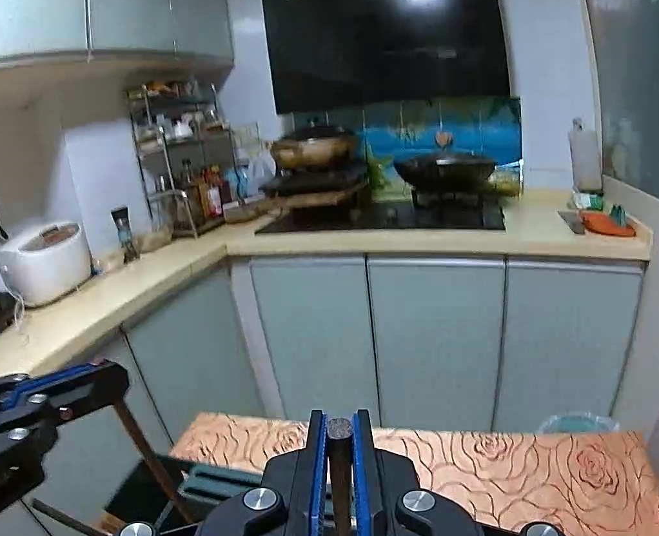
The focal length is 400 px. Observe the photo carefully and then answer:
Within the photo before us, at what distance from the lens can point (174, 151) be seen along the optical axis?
1350 millimetres

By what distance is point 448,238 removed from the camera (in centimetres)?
95.5

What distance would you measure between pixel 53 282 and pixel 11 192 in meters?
0.47

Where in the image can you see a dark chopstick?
(342, 511)

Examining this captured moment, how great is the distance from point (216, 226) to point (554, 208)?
46.81 inches

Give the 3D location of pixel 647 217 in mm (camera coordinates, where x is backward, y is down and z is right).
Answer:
(-770, -164, 800)

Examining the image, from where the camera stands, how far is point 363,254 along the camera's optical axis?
1048 mm

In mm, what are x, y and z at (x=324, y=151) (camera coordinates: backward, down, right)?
(-1190, -361, -16)

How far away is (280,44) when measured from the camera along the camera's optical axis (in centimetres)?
132.6

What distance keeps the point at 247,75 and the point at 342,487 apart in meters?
1.73

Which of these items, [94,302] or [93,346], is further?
[94,302]

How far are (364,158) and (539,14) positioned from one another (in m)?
0.91

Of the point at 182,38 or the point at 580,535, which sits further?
the point at 182,38

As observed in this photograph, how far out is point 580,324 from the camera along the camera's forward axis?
0.88m

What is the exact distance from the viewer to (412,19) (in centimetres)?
114.3

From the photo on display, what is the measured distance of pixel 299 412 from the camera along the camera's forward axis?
4.392 ft

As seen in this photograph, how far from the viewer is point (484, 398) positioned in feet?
3.47

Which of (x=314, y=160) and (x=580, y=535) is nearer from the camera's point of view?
(x=580, y=535)
